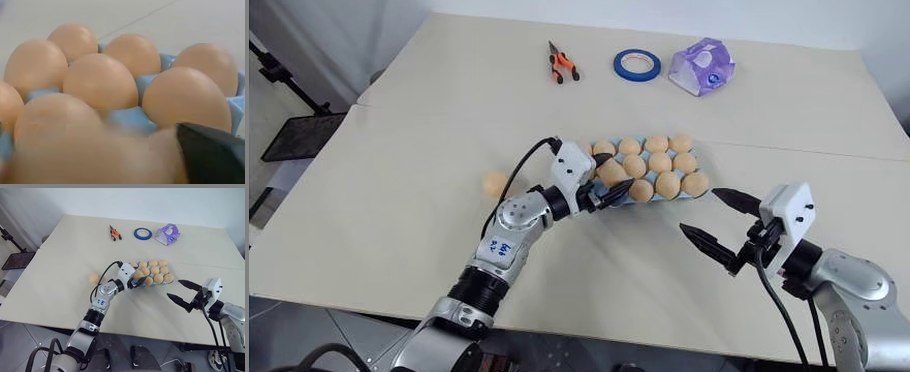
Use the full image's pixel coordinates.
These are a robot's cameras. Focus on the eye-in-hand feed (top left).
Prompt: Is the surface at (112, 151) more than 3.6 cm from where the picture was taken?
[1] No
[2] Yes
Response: 2

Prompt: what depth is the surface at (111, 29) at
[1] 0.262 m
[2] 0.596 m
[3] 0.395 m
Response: 3

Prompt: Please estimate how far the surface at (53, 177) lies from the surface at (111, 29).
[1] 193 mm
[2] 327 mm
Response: 2

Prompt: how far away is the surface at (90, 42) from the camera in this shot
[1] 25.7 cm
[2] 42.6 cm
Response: 1

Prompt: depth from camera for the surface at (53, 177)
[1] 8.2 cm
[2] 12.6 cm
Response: 1

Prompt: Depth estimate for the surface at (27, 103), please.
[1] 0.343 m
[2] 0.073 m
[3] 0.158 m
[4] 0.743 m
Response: 3

